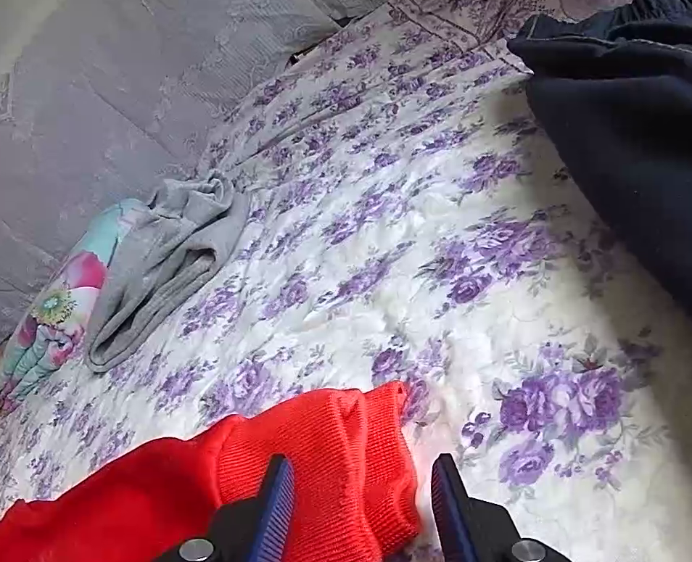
**At what distance from the camera does the spot at (307, 481) appear? In cm, please.**
12.1 cm

**Tell me how far into the scene the spot at (291, 72) sits, measured from the camera. In cm, please.**
75.6 cm

**What depth does the camera see the spot at (479, 405) at? In cm, please.**
13.9 cm

